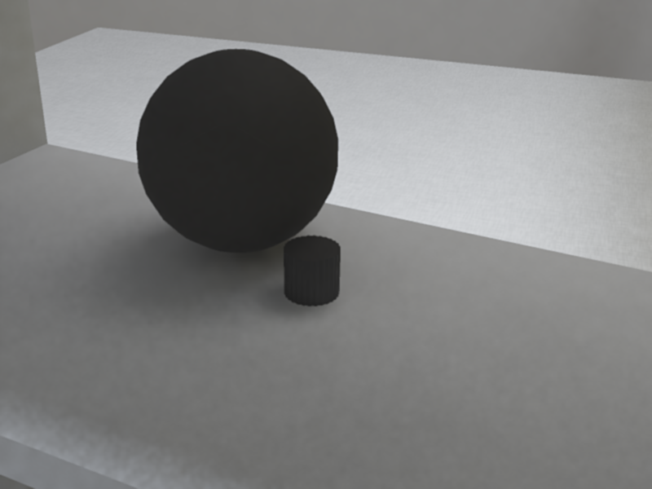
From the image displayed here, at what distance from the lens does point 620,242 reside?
832 mm

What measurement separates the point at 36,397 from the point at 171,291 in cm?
6.1

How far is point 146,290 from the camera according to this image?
0.885 feet

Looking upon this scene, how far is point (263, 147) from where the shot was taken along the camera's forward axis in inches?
10.00

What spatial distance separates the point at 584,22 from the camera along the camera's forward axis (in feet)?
9.494

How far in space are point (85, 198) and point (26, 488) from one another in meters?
0.173

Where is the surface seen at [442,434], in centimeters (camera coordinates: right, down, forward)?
(2.9, 4.6, 21.0)

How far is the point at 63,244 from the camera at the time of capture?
0.973 ft

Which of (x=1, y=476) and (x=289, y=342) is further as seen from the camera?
(x=1, y=476)

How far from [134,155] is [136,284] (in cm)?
77.0

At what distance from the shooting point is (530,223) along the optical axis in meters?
0.866

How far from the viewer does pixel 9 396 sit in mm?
221

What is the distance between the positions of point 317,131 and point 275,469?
11.0 centimetres

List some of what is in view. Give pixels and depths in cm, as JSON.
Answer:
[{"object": "ball", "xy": [237, 151], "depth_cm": 25.2}]

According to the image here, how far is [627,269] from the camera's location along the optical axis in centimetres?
28.8

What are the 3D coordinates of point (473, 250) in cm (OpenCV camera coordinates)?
(5.1, 0.2, 29.8)

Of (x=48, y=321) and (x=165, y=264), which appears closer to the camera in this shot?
(x=48, y=321)

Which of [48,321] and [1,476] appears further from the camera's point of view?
[1,476]
